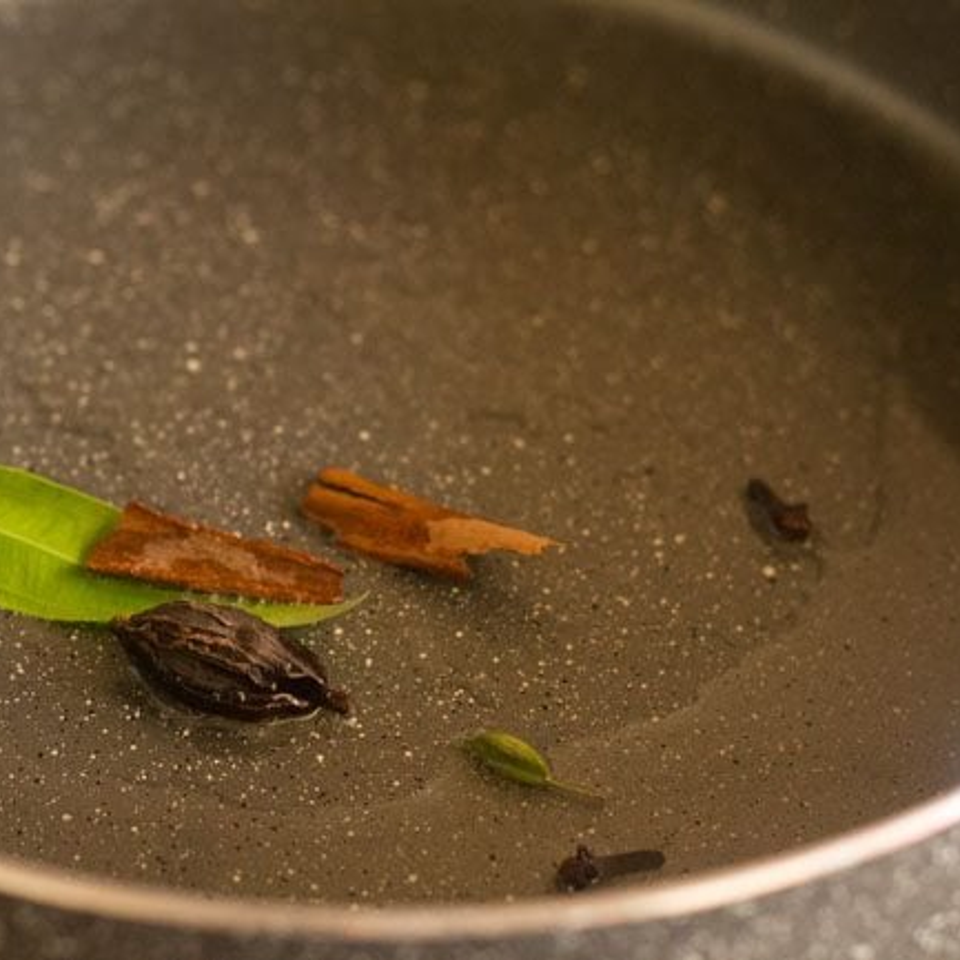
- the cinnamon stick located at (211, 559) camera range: 13.5 in
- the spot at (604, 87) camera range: 16.8 in
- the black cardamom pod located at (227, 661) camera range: 12.8 in
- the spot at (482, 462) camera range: 14.4 in
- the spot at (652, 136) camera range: 16.5 in
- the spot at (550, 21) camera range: 17.1 in
